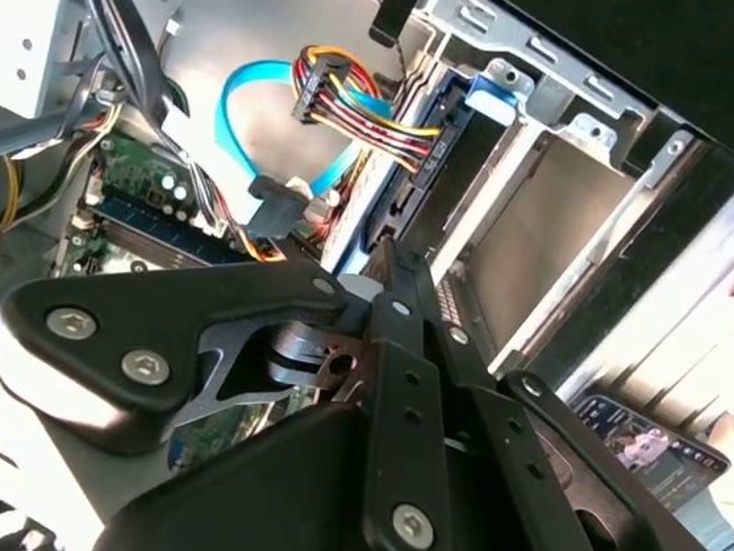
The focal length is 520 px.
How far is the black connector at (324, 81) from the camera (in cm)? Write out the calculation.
Actual size ≈ 2.4 cm
Edge pixels: (305, 123), (337, 56)
Size in the image = sqrt((337 - 305)^2 + (123 - 56)^2) = 74 px
Depth = focal length * actual size / size in the image = 520 * 2.4 / 74 = 16.9 cm
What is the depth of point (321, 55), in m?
0.173
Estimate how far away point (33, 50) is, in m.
0.165
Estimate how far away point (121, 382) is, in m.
0.068
